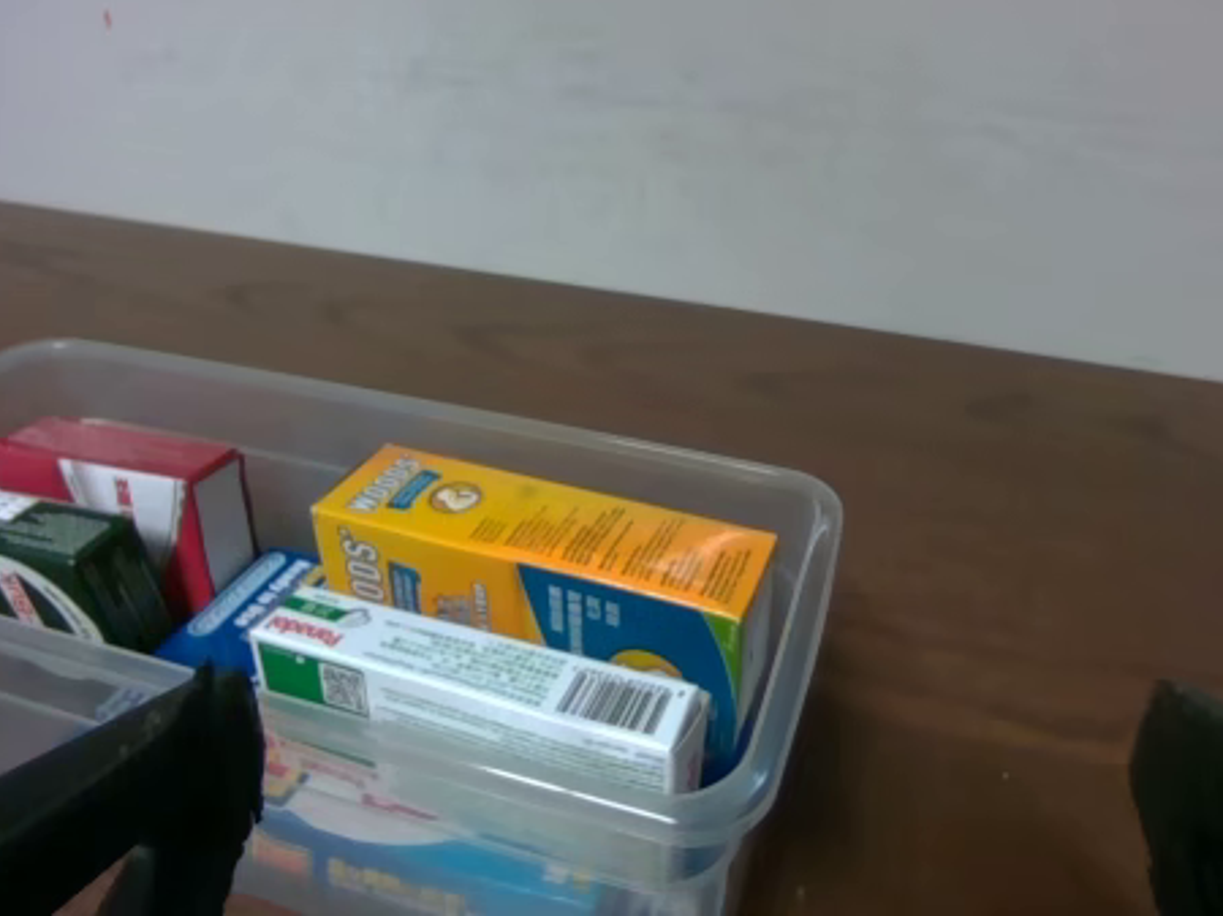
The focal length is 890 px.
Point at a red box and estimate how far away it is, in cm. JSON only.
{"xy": [164, 479], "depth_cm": 29.1}
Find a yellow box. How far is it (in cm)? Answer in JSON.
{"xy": [580, 572], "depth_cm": 24.3}
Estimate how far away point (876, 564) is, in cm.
39.1
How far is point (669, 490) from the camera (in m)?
0.281
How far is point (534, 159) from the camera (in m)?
0.622
